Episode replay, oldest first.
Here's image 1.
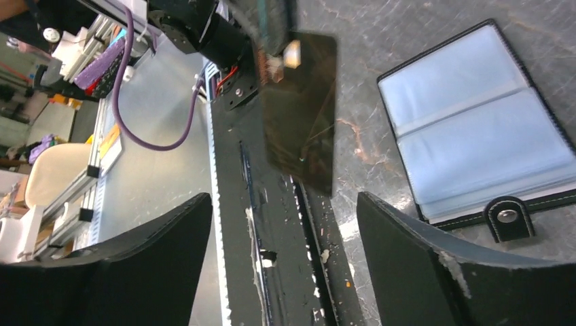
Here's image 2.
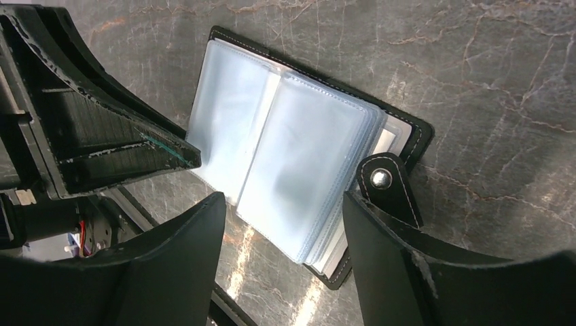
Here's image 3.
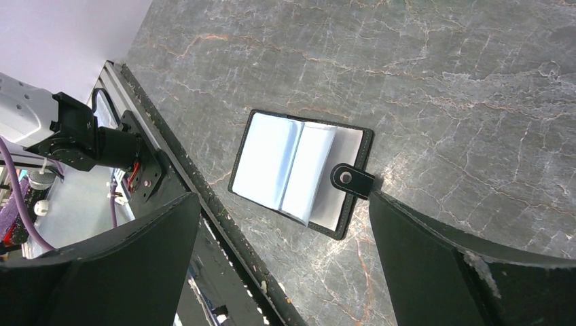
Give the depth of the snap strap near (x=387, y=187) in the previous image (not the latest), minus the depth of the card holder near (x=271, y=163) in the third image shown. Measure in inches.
-7.3 inches
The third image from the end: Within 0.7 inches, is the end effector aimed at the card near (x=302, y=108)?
No
